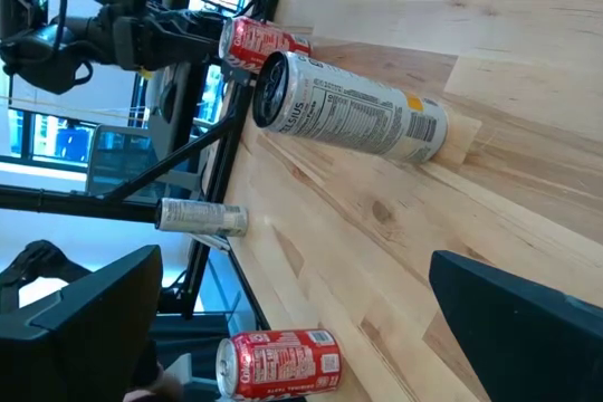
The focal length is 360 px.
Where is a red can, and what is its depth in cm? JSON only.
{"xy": [277, 364], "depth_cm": 34.8}
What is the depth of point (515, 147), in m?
0.251
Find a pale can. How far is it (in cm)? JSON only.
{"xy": [319, 104], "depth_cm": 24.9}
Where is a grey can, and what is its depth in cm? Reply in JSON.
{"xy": [190, 217], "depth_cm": 63.4}
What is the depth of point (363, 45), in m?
0.420
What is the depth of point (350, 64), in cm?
43.8
